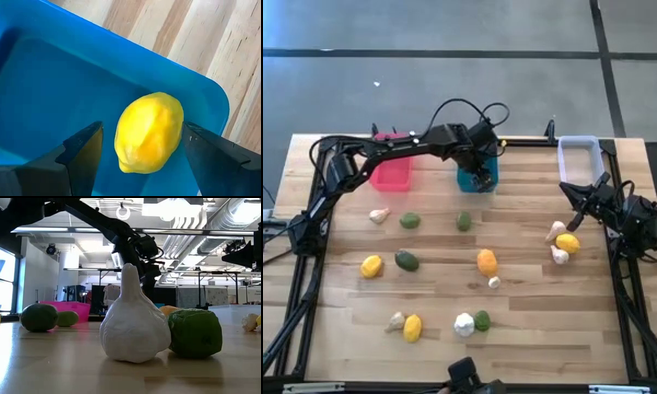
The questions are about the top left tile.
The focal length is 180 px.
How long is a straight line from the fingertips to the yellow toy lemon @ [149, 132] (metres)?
0.009 metres
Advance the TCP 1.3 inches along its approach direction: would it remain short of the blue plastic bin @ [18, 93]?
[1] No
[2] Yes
2
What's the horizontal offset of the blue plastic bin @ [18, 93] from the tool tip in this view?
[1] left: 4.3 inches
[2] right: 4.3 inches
1
